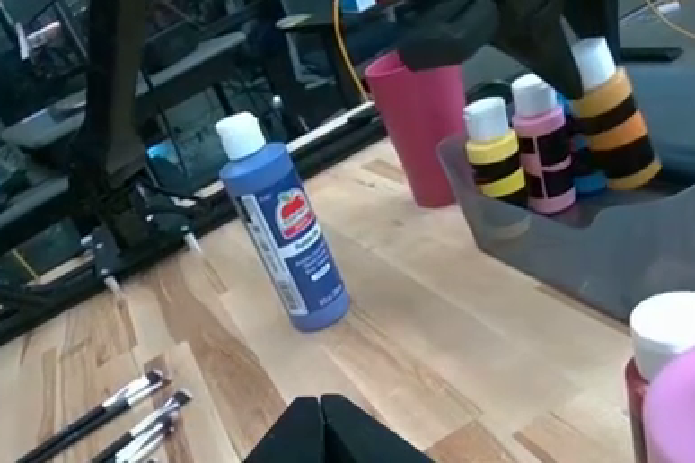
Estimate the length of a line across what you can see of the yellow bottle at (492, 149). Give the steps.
Real span ≈ 3.3 cm
Opposite edges: (468, 155), (517, 144)
Span in pixels = √((517 − 468)² + (155 − 144)²) = 50 px
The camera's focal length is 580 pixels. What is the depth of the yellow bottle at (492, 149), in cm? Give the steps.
Distance from the camera = focal length × real span ÷ span in pixels = 580 × 3.3 ÷ 50 = 38.3 cm
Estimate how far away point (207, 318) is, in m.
0.541
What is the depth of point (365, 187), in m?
0.643
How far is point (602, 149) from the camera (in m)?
0.393
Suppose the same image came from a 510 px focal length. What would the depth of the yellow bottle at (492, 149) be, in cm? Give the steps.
Distance from the camera = focal length × real span ÷ span in pixels = 510 × 3.3 ÷ 50 = 33.7 cm
